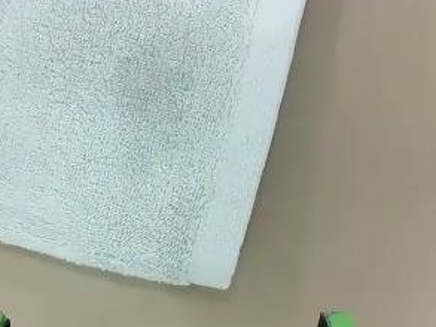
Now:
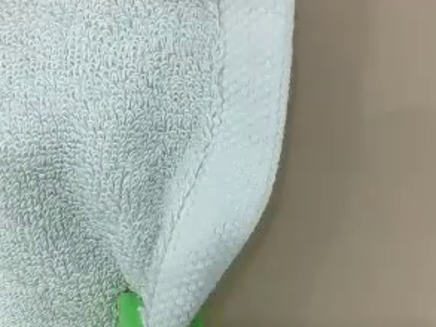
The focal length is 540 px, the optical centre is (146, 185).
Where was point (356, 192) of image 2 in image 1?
[357, 38]
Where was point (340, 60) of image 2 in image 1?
out of view
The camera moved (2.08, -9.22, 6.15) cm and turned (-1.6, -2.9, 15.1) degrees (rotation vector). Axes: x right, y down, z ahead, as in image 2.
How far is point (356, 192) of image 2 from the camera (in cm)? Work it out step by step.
In image 1: (357, 38)
Lens distortion: too large to triangulate
Depth: about 14.3 cm
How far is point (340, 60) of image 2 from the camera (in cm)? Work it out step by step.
In image 1: out of view, so can't triangulate
Depth: about 13.2 cm
